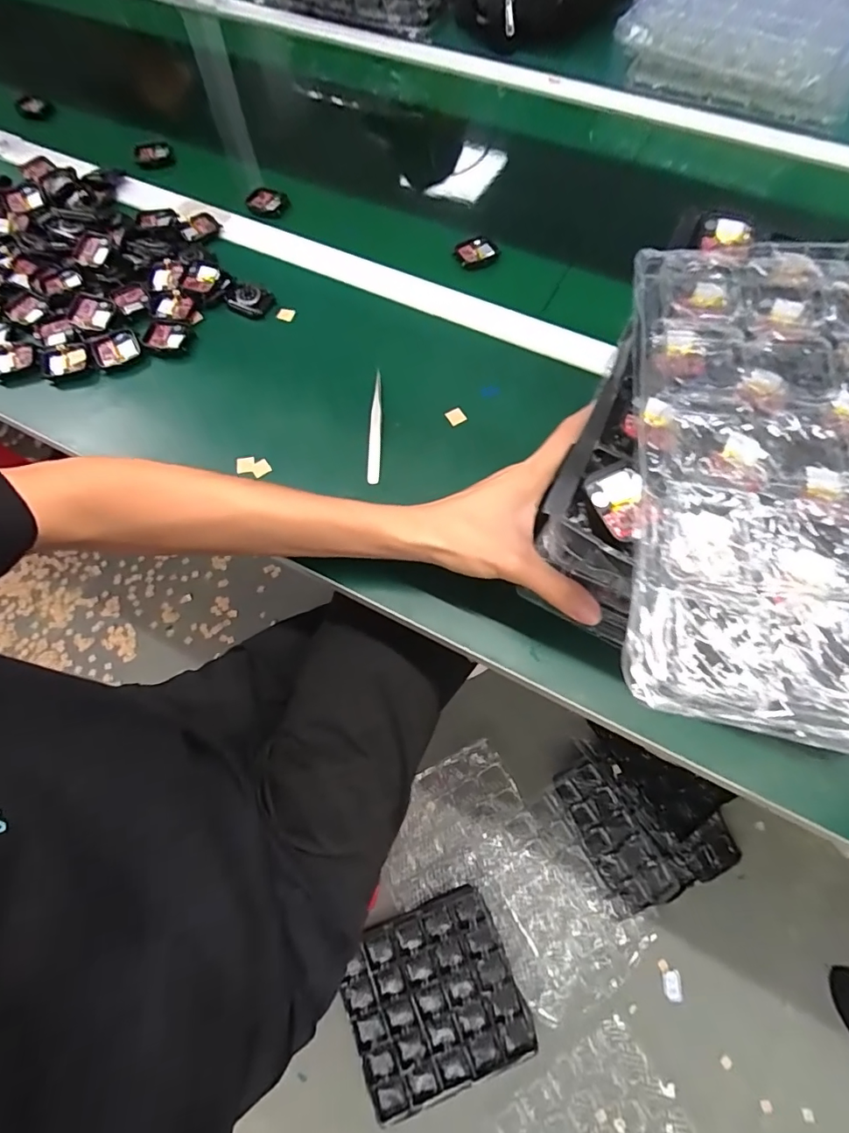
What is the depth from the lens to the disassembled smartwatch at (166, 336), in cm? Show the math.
Edges: (143, 337), (189, 337)
Actual size across the line of sight ≈ 4.7 cm
Size in the image = 189 − 143 = 46 px
Focal length ≈ 500 px
Distance = focal length × actual size ÷ size in the image = 500 × 4.7 ÷ 46 = 51.1 cm
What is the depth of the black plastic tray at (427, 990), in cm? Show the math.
Edges: (393, 917), (462, 1089)
Actual size across the line of sight ≈ 32.0 cm
Size in the image = √((462 − 393)² + (1089 − 917)²) = 185 px
Distance = focal length × actual size ÷ size in the image = 500 × 32.0 ÷ 185 = 86.5 cm
